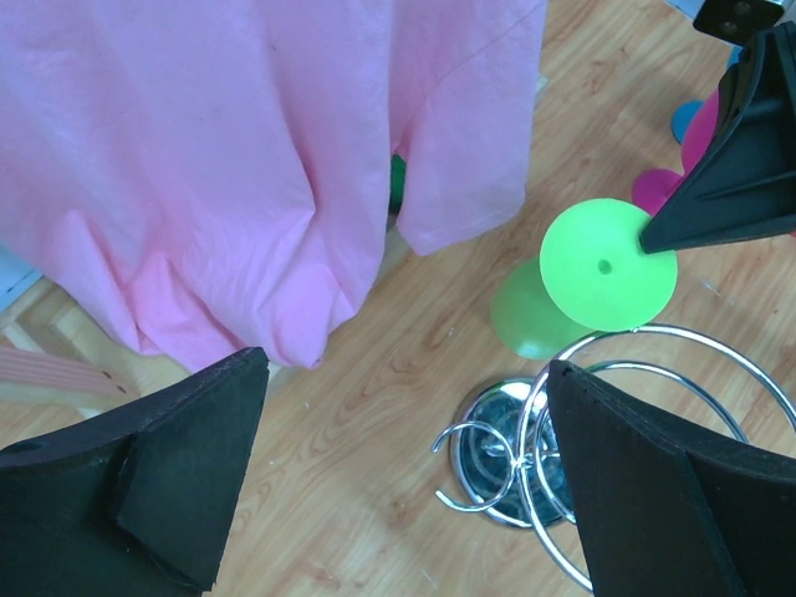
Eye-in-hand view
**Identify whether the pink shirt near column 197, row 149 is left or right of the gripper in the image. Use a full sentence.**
Relative to my fingers, the pink shirt near column 197, row 149 is on my left.

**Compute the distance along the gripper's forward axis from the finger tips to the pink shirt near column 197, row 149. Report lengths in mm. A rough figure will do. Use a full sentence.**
Ignoring sideways offset, the pink shirt near column 197, row 149 is ahead of the fingertips along the approach axis by 205 millimeters.

